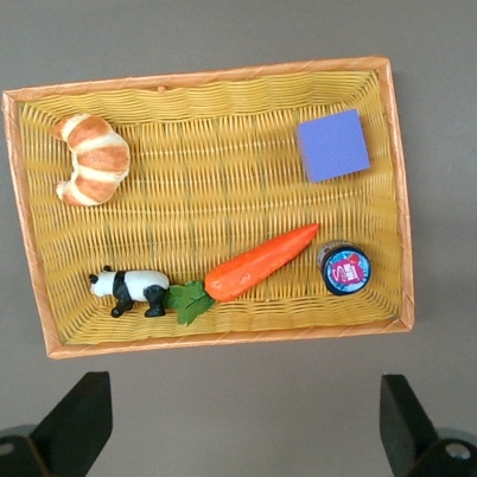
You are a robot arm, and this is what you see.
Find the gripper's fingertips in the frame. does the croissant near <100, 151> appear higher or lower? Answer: Higher
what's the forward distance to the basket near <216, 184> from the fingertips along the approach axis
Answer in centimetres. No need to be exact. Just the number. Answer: 37
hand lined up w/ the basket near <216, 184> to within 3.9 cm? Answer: No
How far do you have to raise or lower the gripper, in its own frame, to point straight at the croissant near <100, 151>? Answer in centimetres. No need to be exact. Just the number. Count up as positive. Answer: 11
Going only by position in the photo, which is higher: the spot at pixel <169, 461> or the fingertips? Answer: The fingertips
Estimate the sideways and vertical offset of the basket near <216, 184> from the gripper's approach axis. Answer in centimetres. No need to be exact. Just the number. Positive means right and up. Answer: (-6, 8)
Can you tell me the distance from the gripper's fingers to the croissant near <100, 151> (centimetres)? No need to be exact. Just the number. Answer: 38
